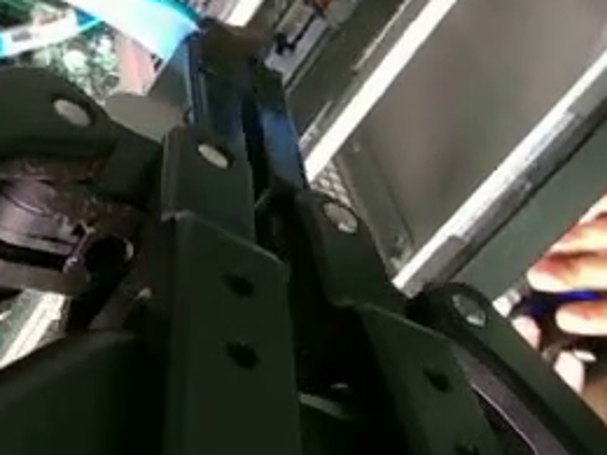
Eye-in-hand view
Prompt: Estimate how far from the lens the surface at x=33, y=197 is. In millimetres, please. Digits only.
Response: 108

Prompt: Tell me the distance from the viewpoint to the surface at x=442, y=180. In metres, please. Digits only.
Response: 0.294

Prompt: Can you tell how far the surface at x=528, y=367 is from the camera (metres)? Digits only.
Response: 0.122

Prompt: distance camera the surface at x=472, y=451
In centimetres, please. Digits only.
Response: 9.2

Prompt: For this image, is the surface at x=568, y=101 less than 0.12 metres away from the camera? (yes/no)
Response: No.

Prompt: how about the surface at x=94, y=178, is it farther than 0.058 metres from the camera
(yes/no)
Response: Yes.

